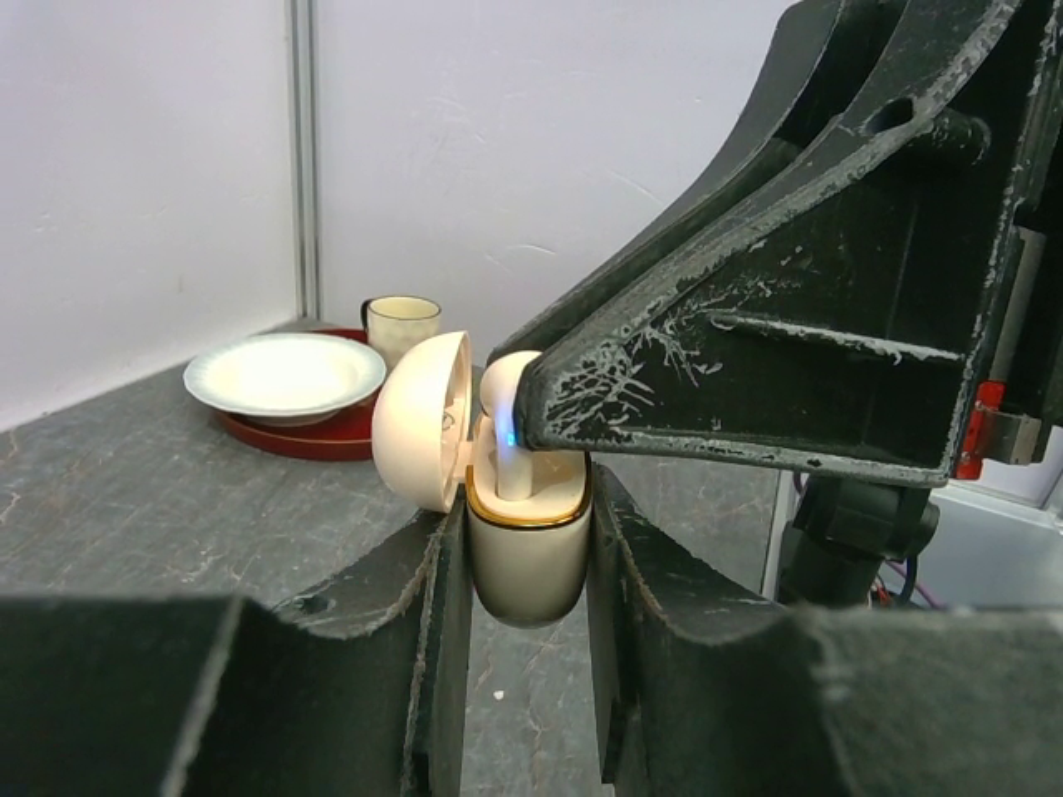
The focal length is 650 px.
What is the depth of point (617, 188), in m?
0.78
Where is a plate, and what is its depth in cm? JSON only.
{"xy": [278, 377], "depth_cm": 74.3}
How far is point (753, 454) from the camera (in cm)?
11.1
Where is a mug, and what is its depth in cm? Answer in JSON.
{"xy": [396, 322], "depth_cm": 76.7}
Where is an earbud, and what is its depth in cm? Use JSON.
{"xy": [515, 464], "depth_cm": 10.9}
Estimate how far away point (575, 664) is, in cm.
45.6
